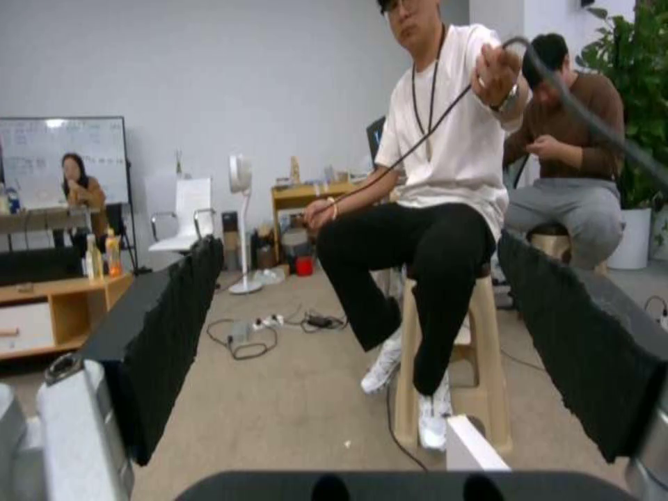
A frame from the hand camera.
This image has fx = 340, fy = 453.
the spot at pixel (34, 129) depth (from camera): 14 ft
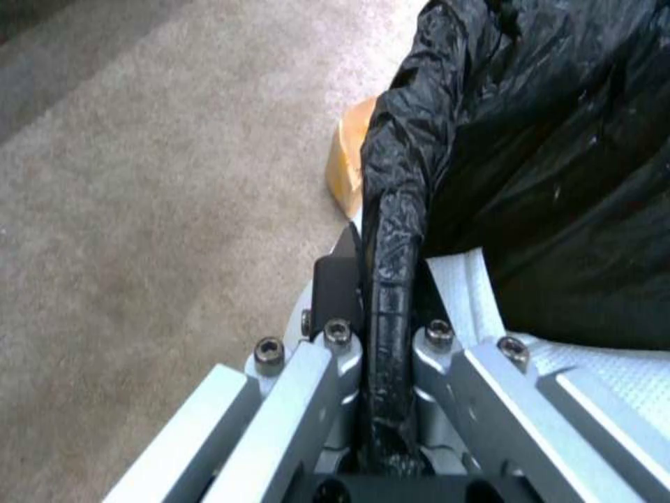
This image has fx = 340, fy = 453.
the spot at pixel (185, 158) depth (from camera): 2 ft
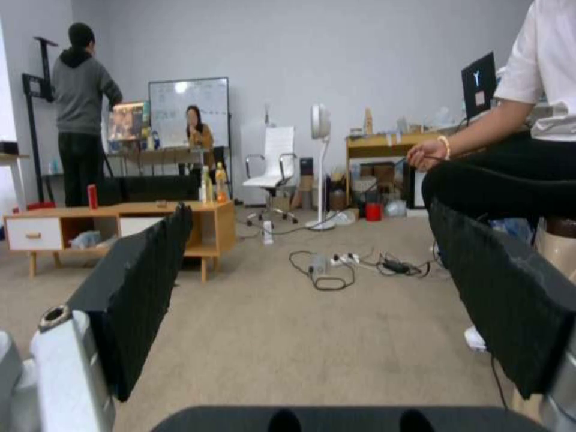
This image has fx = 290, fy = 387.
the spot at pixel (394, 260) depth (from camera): 7 ft
